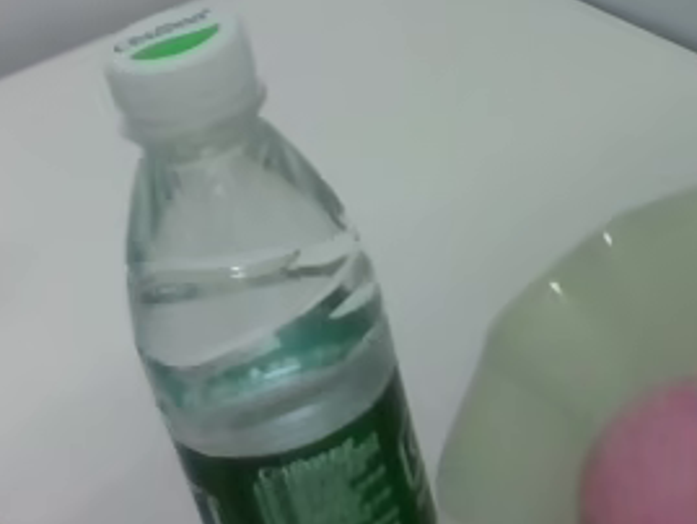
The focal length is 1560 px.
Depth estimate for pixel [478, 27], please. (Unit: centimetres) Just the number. 73.4
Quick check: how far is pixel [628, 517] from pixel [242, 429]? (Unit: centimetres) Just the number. 9.5
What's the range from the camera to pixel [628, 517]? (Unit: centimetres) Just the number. 37.8
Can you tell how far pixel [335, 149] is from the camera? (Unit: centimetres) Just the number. 66.6
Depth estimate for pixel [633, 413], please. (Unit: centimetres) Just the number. 39.5
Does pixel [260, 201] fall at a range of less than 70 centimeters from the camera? yep
